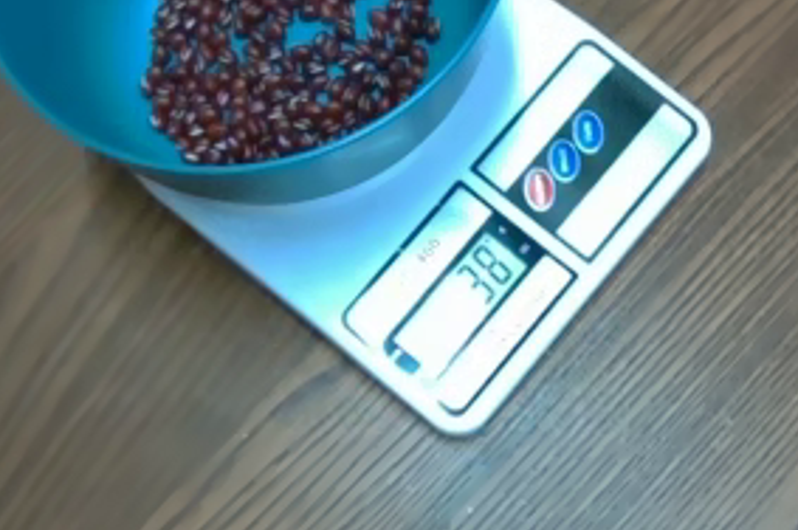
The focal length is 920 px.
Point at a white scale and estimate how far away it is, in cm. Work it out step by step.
Pixel: (441, 263)
Endpoints: (305, 317), (562, 7)
Apparent span = √((562 − 305)² + (317 − 7)²) = 403 px
Actual span ≈ 15.1 cm
Depth = focal length × actual span / apparent span = 920 × 15.1 / 403 = 34.5 cm
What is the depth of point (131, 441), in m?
0.344
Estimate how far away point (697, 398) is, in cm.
33.2
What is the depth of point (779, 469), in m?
0.325
